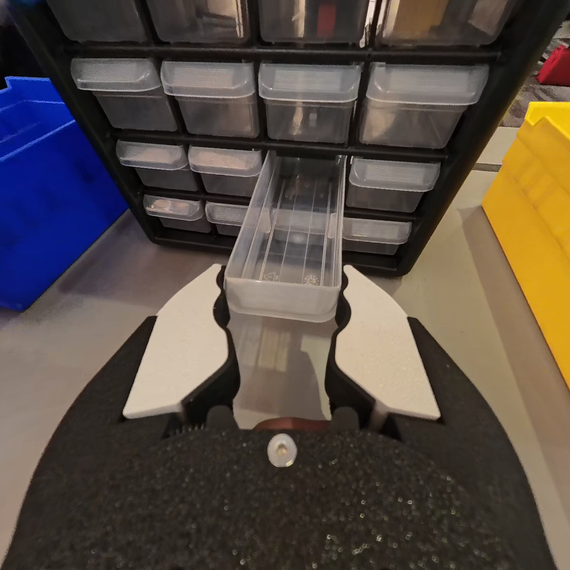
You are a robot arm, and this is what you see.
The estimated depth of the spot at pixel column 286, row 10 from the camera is twelve centimetres.
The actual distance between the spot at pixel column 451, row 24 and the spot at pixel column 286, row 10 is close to eight centimetres.
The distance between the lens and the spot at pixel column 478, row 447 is five centimetres.
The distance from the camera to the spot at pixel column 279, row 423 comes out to sixteen centimetres.
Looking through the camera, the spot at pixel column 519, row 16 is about ten centimetres away.
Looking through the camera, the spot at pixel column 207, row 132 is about seventeen centimetres away.
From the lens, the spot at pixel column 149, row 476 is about five centimetres away.
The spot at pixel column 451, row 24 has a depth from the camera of eleven centimetres.
